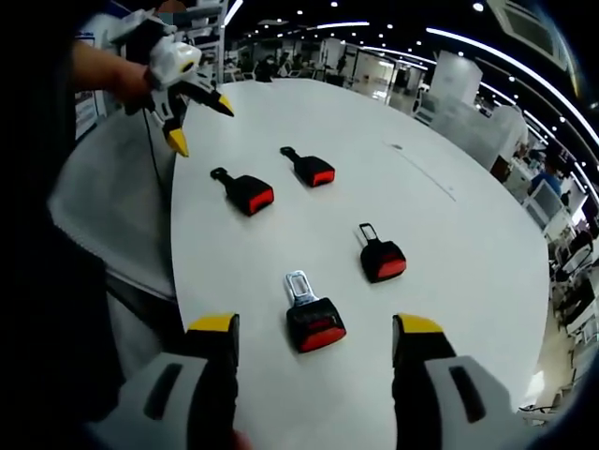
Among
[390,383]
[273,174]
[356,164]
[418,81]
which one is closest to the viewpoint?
[390,383]

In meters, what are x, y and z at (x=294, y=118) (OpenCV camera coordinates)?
(-0.039, -0.373, 0.592)

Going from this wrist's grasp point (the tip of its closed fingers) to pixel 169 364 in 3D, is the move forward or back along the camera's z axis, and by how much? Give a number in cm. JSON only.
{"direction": "back", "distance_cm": 7.4}

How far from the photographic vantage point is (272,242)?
0.259 meters

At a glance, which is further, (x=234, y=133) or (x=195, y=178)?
(x=234, y=133)

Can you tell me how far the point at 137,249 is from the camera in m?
0.199

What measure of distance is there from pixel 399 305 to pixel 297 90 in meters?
1.249

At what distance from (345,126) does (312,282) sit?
564mm

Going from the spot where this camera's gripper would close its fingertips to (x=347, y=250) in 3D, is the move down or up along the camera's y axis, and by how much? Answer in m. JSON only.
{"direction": "up", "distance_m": 0.033}

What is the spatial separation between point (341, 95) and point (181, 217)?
1197mm

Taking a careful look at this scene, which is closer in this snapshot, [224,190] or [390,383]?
[390,383]

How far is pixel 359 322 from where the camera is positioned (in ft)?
0.656

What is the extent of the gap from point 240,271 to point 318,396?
6.59 inches

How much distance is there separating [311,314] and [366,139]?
1.750 feet

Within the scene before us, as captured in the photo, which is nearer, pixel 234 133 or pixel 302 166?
pixel 302 166

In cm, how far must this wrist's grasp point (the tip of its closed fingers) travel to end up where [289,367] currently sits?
8.6

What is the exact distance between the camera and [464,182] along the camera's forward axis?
0.475 meters

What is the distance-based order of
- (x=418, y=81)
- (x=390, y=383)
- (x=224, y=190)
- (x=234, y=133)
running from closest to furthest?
1. (x=390, y=383)
2. (x=224, y=190)
3. (x=234, y=133)
4. (x=418, y=81)

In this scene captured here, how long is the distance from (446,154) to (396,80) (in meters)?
4.926

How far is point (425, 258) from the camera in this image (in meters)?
0.266

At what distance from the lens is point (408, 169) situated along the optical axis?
446mm

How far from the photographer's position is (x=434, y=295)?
22.5 cm

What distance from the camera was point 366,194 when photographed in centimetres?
34.8

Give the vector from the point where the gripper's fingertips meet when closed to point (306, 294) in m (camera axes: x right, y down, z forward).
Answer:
(-0.003, 0.012, 0.090)

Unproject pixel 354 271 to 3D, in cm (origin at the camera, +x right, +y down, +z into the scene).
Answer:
(6.1, 5.3, 24.2)

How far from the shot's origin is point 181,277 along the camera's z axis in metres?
0.208

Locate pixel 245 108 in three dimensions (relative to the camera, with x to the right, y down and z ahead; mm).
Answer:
(-243, -491, 668)
